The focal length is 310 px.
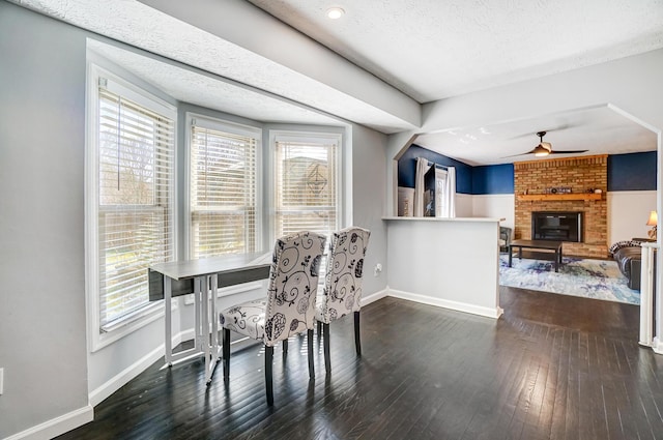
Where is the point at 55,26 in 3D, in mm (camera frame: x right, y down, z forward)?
(-1488, -1044, 1674)

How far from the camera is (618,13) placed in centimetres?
214

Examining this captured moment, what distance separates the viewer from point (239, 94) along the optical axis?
2689 millimetres

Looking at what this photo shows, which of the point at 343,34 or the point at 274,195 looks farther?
the point at 274,195

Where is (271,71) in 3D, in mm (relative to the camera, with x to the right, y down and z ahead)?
(-452, -1124, 2357)

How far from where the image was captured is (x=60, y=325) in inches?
66.7

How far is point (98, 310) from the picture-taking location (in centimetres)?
200

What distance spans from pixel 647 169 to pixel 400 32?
7.95 metres

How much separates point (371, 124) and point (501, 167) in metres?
6.31

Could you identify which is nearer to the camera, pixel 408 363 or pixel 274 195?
pixel 408 363

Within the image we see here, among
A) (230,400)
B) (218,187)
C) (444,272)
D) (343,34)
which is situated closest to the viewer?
(230,400)

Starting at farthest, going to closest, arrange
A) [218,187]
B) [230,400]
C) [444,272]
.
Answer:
[444,272] > [218,187] > [230,400]

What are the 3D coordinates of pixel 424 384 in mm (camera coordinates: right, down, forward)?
(643, 1141, 2152)

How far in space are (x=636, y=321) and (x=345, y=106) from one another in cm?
382

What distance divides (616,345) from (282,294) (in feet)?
9.91

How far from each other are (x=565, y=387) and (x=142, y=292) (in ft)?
10.3

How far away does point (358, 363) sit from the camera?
8.03ft

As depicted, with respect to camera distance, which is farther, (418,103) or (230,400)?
(418,103)

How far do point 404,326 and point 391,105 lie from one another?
2.39m

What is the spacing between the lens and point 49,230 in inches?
65.2

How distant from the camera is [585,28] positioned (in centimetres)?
232

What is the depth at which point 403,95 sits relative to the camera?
363 centimetres

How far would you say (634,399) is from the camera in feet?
6.46
